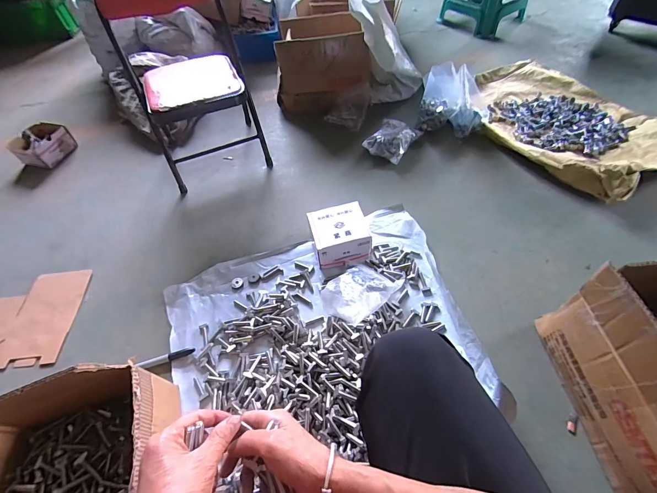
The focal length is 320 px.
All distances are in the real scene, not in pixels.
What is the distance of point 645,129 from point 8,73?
3018 millimetres

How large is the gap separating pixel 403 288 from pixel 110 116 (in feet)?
4.788

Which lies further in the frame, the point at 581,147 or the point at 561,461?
the point at 581,147

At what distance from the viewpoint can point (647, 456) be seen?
464mm

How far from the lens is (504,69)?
135.7cm

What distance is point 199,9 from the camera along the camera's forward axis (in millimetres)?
1460

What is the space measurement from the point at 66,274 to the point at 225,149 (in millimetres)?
632

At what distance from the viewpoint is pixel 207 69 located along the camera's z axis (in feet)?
3.270

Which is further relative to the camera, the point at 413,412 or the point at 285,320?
the point at 285,320

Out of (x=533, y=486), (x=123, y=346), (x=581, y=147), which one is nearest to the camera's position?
(x=533, y=486)

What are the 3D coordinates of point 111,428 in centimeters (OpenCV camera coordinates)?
(-39.1, 32.7, 56.6)

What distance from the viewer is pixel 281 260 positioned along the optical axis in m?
0.873

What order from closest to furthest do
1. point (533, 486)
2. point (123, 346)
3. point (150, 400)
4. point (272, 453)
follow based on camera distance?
point (272, 453)
point (533, 486)
point (150, 400)
point (123, 346)

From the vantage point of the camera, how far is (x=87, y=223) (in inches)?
41.45

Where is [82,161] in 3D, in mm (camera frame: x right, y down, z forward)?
(-986, -340, 1265)

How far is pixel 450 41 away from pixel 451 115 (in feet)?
2.690

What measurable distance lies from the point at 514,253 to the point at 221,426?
83.1cm

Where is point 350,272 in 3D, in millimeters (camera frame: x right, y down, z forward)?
(51, 60, 720)

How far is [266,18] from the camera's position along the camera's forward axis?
1.570 metres

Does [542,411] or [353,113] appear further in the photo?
[353,113]

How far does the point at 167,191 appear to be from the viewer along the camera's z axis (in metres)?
1.071

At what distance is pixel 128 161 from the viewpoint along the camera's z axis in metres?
1.218

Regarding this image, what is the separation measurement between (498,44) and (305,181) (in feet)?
4.257
